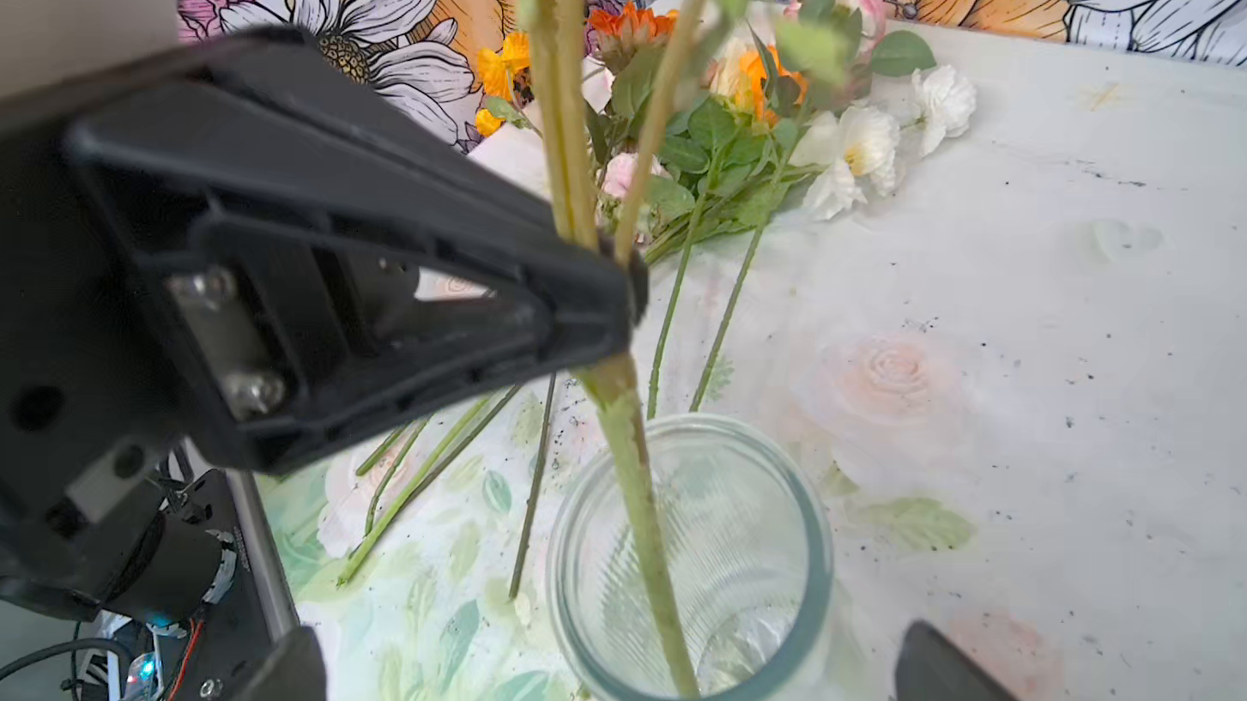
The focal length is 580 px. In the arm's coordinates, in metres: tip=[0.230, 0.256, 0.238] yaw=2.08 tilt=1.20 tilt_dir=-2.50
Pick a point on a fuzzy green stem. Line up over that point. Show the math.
Fuzzy green stem: pixel (524, 556)
Going straight down, the gripper lands at: (654, 695)
Error right in the image ≈ -0.134 m
Error up in the image ≈ 0.113 m
Image right, in the arm's axes = (cos(yaw), sin(yaw)) = (cos(2.08), sin(2.08)) = (-0.487, 0.873)
Image up, in the arm's axes = (-sin(yaw), cos(yaw)) = (-0.873, -0.487)
Move = error right × image right + error up × image up = -0.134 × (-0.487, 0.873) + 0.113 × (-0.873, -0.487) = (-0.033, -0.172) m
Target = tip + move = (0.230, 0.256) + (-0.033, -0.172) = (0.197, 0.084) m
Length of the move = √((-0.033)² + (-0.172)²) = 0.175 m
Lined up before the move (within 0.02 m)? 0.175 ≥ 0.02, so no
